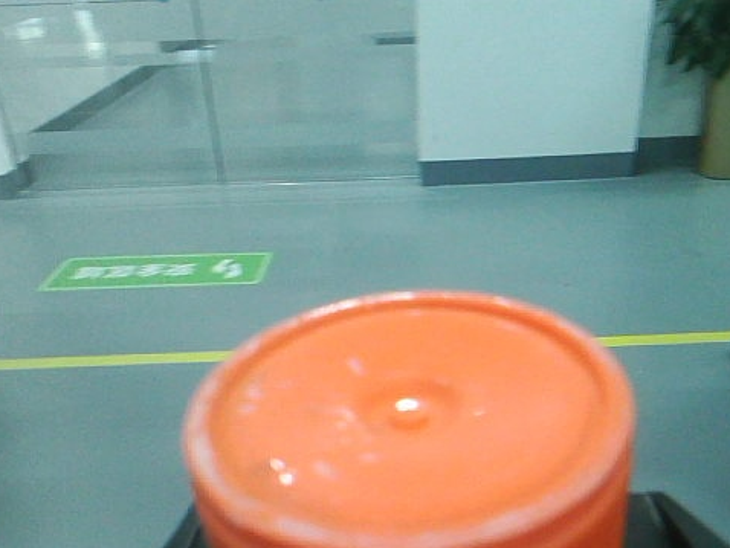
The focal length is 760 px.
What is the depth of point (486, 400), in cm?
8.3
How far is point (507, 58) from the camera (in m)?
3.104
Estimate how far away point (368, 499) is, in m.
0.072
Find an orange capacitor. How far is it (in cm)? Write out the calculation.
Location: (408, 460)
Endpoints: (199, 511), (625, 511)
Span in the image = 625 - 199 = 426 px
Real span ≈ 4.3 cm
Distance from the camera = focal length × real span / span in the image = 760 × 4.3 / 426 = 7.7 cm
